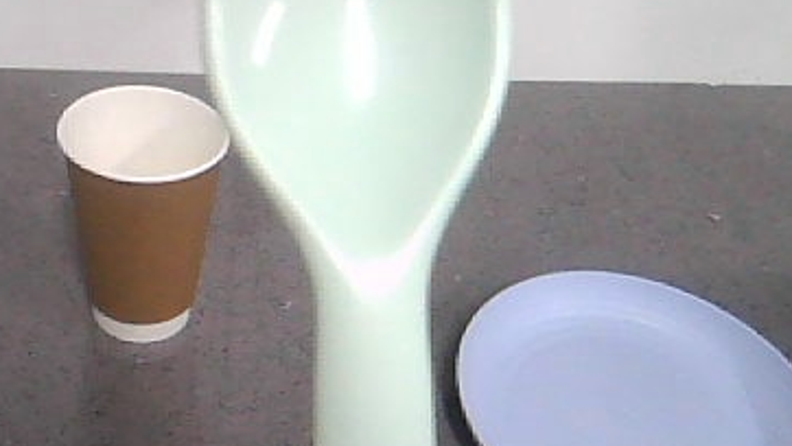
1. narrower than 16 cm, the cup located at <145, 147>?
yes
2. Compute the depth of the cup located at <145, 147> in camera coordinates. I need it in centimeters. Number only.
60.7
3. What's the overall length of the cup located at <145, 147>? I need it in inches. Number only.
5.6
